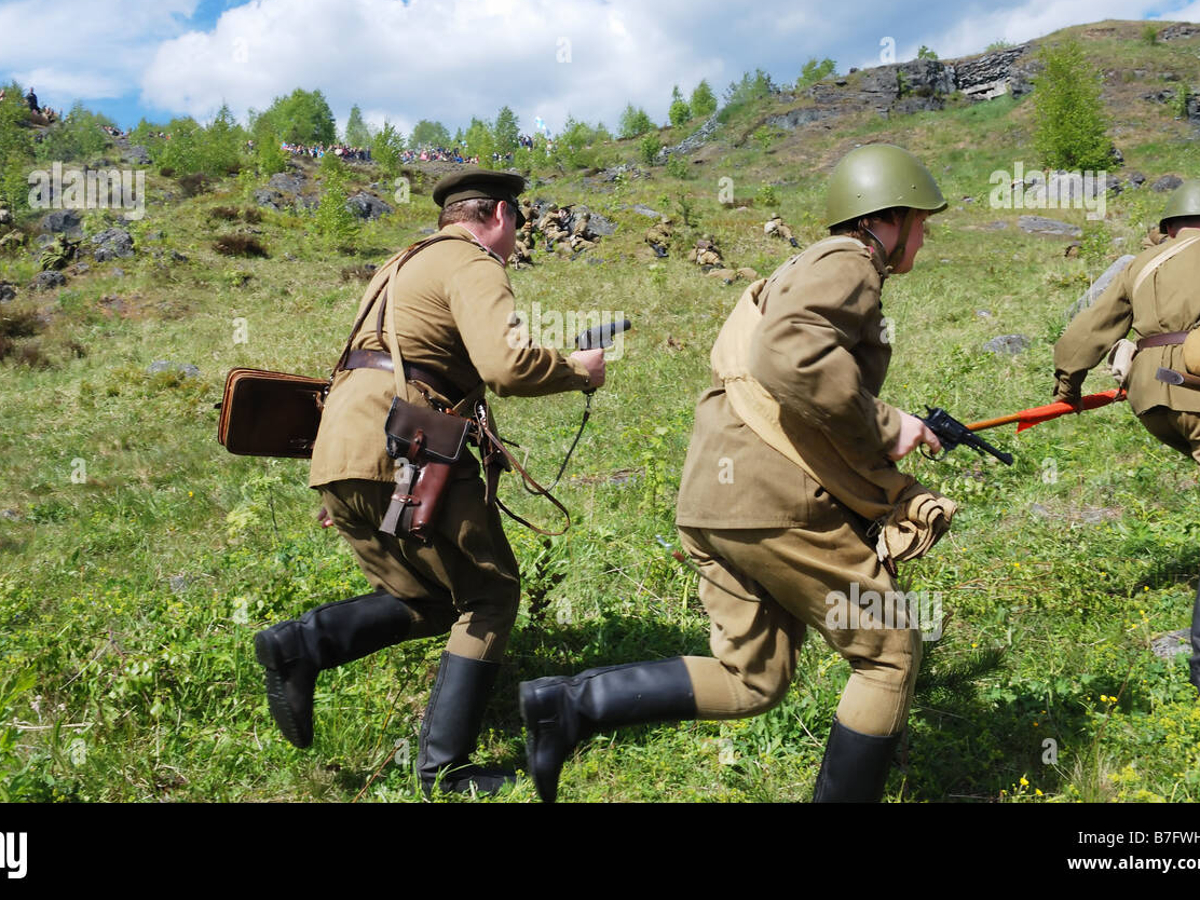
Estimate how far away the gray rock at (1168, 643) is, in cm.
409.4
